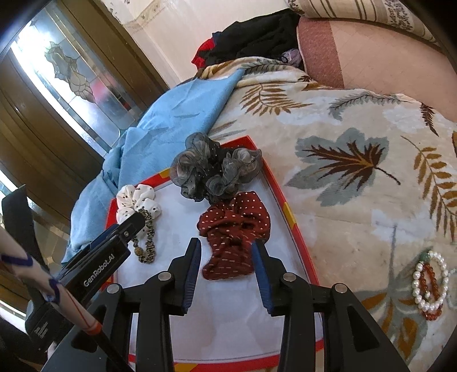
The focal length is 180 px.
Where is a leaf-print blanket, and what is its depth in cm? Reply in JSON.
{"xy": [364, 166], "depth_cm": 16.8}
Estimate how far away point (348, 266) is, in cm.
12.6
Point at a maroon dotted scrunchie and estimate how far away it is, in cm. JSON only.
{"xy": [232, 225], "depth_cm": 16.0}
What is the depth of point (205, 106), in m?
0.387
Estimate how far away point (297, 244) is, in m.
0.150
